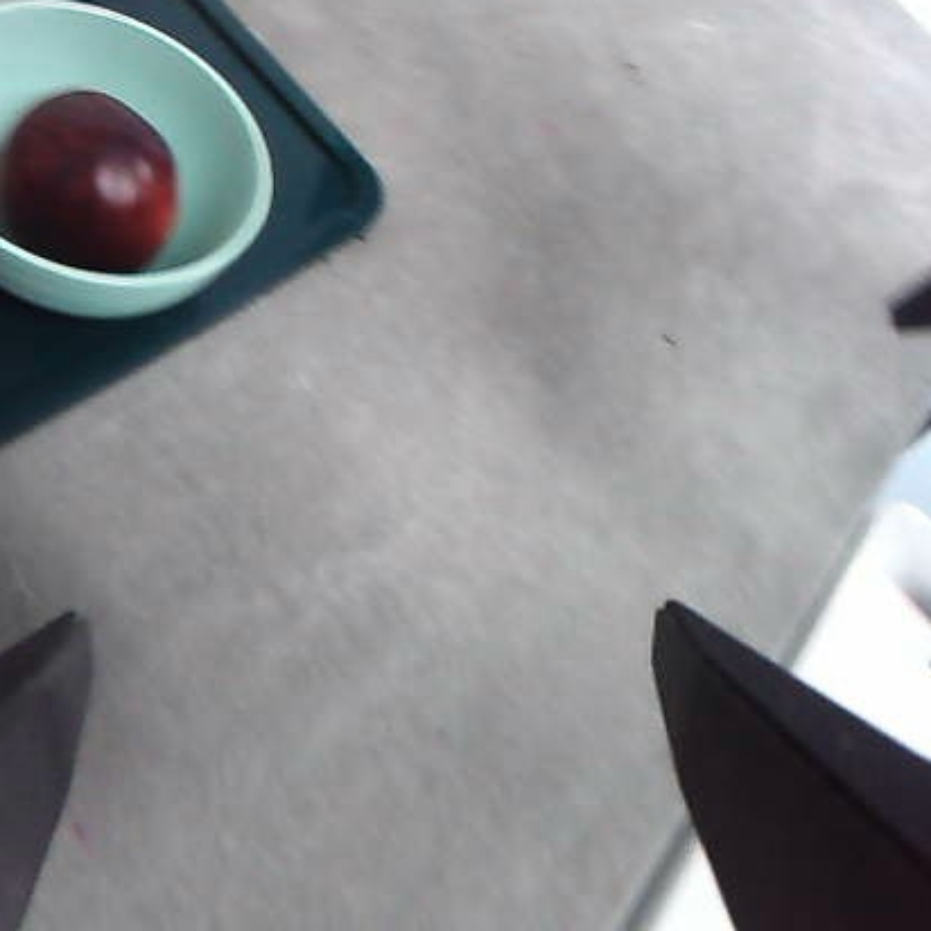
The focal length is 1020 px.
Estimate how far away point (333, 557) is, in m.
0.37
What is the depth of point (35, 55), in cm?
37.6
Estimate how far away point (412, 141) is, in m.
0.50
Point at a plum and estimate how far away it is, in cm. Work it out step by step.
Pixel: (89, 179)
Endpoints: (4, 148), (177, 213)
Span in the image = √((177 − 4)² + (213 − 148)²) = 185 px
Physical span ≈ 6.1 cm
Distance = focal length × physical span / span in the image = 1020 × 6.1 / 185 = 33.6 cm
